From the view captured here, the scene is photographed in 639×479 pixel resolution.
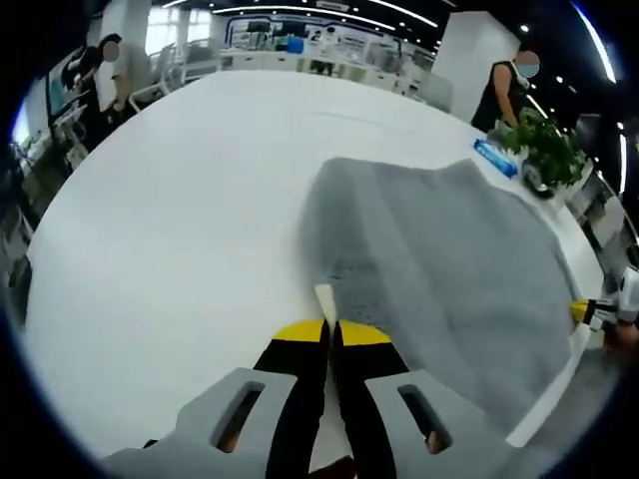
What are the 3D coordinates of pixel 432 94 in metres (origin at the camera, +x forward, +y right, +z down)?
(1.852, 1.212, -1.593)

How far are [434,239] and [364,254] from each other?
7.7 cm

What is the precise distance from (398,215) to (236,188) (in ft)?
0.514

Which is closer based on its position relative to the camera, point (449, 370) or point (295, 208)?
point (449, 370)

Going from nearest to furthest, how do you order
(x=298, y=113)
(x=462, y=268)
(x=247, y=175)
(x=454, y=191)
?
1. (x=462, y=268)
2. (x=247, y=175)
3. (x=454, y=191)
4. (x=298, y=113)

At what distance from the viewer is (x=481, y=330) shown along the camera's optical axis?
125 millimetres

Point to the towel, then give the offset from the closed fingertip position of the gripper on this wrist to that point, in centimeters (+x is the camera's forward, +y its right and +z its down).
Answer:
(439, 259), offset (4.1, 10.0, -2.6)

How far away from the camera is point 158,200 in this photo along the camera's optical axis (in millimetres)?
157

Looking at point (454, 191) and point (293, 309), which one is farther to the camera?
point (454, 191)

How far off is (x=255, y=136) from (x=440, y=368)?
32.4cm

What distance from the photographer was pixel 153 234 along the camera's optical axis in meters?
0.134

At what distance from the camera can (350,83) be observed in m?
0.728

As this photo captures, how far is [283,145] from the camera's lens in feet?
0.833

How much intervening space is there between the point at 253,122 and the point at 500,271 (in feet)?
1.295

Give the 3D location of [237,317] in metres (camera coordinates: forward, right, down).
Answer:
(0.114, -0.056, 0.053)

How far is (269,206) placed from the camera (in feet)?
0.588

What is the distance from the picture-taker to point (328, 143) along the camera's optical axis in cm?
28.0

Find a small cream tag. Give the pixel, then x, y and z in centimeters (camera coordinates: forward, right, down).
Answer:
[324,298], at (12.7, -0.2, 4.1)

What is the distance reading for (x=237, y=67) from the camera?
171.6 cm
